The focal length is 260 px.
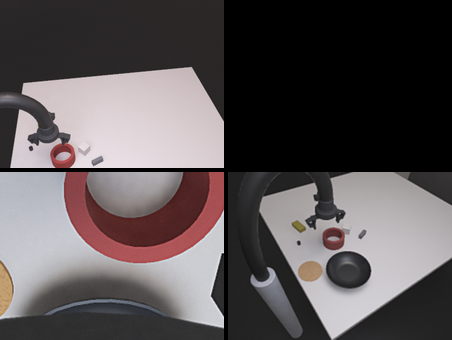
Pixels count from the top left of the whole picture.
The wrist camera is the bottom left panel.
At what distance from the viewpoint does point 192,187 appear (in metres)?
0.187

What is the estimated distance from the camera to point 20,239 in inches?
8.77

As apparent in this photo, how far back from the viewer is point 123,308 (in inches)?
10.37

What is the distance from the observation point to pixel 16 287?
25.0 cm

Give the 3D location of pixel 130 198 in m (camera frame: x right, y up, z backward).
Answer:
(0.015, 0.047, -0.210)

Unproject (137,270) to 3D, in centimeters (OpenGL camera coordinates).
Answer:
(2.3, -1.3, -25.0)

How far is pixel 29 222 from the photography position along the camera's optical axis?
215 mm

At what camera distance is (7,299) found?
0.252m

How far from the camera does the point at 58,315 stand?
2.4 cm

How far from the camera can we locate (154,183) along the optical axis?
206 millimetres

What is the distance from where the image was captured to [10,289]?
0.805ft
